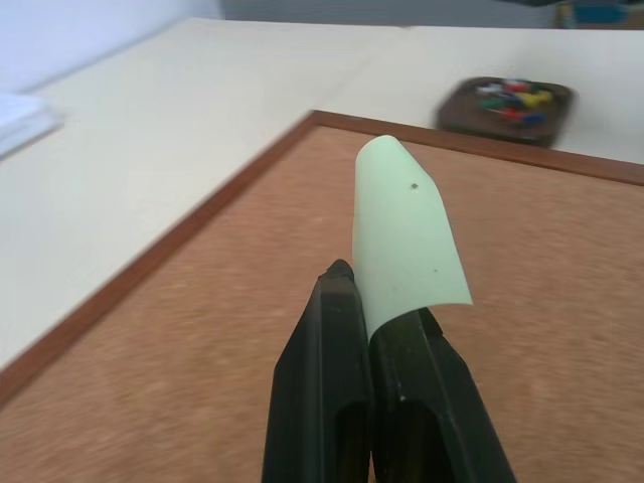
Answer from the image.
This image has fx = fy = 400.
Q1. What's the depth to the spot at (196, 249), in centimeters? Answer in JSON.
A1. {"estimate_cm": 22.8}

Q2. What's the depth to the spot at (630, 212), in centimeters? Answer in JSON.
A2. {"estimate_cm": 20.2}

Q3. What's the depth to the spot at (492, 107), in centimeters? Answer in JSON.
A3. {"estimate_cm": 29.9}

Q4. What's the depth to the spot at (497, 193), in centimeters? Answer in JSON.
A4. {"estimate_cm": 22.7}

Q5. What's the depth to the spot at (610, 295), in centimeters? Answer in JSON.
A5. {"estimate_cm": 16.8}

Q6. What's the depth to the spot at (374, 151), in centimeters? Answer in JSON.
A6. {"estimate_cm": 11.4}

